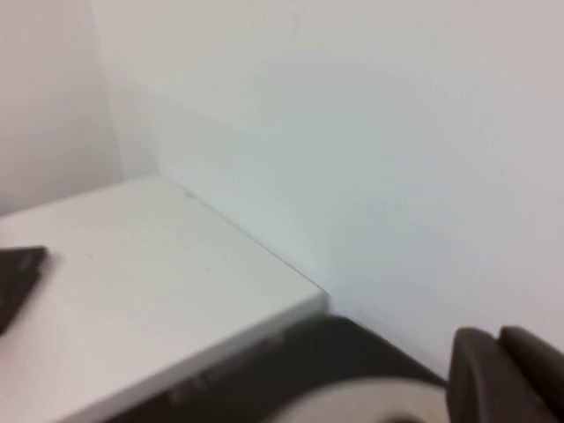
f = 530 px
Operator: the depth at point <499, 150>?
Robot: 453 millimetres.
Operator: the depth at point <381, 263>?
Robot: 637 millimetres.
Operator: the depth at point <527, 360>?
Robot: 100 millimetres.
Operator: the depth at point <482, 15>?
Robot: 428 millimetres.
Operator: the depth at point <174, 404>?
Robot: 601 millimetres.
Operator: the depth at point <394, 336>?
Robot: 664 millimetres.
